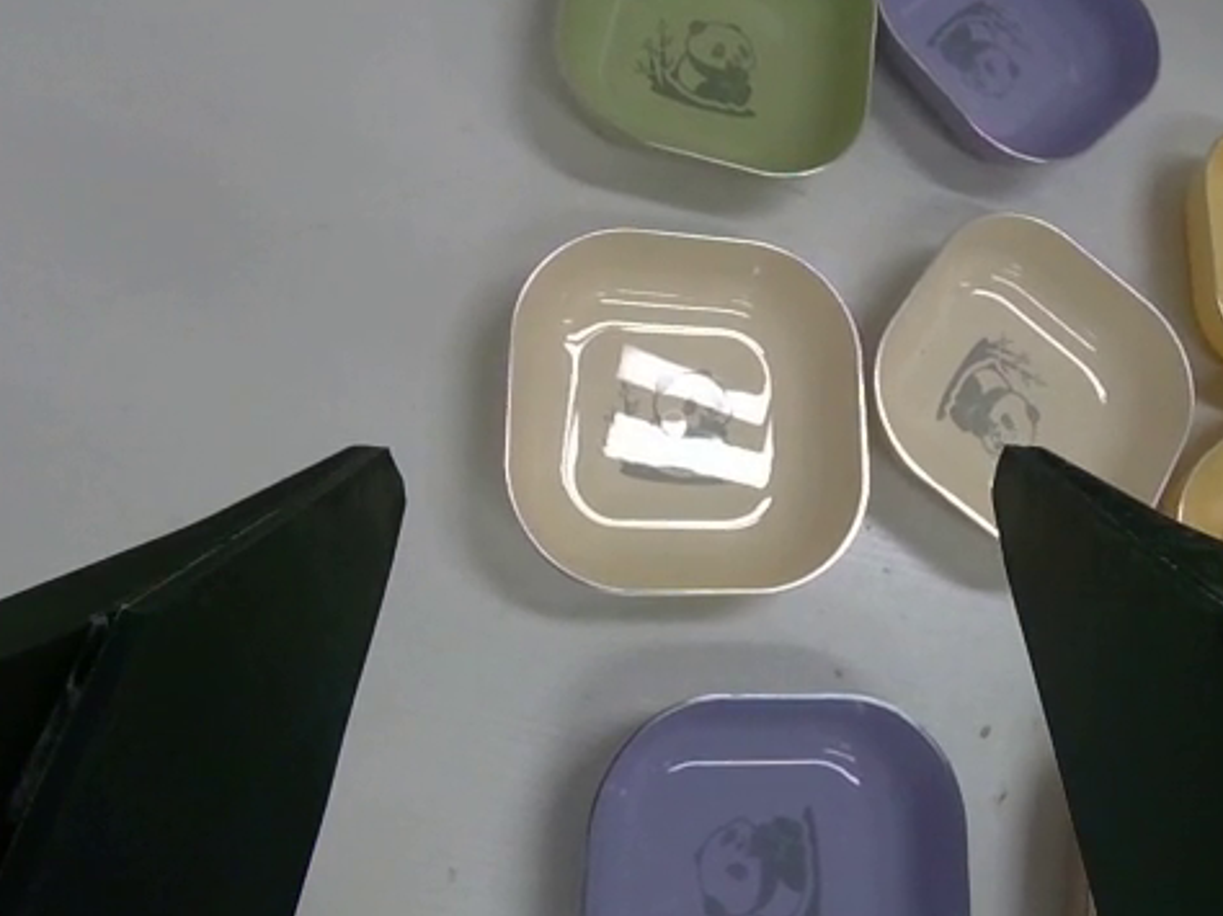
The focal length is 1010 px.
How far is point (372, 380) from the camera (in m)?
0.390
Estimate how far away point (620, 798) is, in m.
0.366
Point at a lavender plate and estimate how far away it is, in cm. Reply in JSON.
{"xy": [767, 826], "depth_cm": 38.4}
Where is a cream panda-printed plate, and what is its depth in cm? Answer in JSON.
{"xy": [1020, 344], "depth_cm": 48.1}
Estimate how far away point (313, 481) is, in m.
0.127
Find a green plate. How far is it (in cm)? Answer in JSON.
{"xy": [715, 14], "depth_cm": 48.1}
